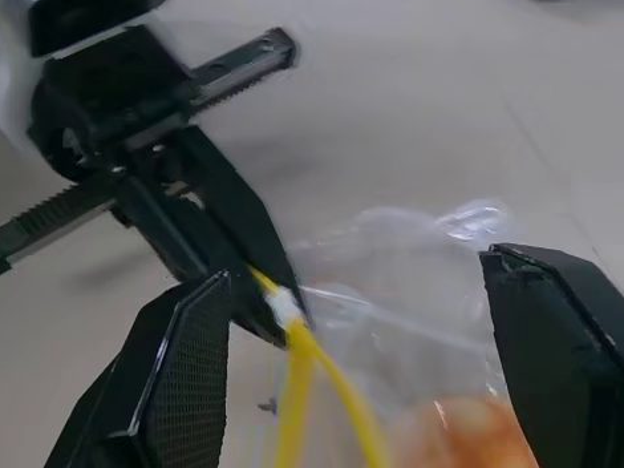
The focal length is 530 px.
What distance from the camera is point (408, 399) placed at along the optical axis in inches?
8.01

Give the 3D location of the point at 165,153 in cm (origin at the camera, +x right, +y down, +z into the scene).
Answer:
(-4.9, -2.7, 17.4)

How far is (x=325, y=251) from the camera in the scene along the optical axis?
9.11 inches

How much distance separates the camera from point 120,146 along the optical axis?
0.533ft

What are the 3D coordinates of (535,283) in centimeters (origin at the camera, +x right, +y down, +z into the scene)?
(3.3, 0.7, 7.8)

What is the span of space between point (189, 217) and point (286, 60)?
0.072 metres

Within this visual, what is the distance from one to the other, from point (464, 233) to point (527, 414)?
7.14 inches

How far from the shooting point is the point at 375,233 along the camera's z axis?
0.797 feet

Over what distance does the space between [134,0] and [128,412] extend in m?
0.121

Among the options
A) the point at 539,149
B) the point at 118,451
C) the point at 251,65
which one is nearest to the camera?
the point at 118,451

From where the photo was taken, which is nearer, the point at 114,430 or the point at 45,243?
the point at 114,430

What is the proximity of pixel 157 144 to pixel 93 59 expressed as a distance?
0.105 feet

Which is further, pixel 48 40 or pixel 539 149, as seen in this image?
pixel 539 149

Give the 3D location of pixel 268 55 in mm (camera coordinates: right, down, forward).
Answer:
(-15, -64, 186)

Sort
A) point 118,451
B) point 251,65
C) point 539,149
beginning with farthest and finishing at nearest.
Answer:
point 539,149
point 251,65
point 118,451

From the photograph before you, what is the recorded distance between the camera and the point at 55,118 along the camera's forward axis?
0.541 feet

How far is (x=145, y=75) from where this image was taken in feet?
0.547

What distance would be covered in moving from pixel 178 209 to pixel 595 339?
12.6 centimetres

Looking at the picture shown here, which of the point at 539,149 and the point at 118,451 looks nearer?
the point at 118,451

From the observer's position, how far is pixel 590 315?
6.8cm

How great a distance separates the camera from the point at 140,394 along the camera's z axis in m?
0.064

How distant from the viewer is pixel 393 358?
0.212 meters
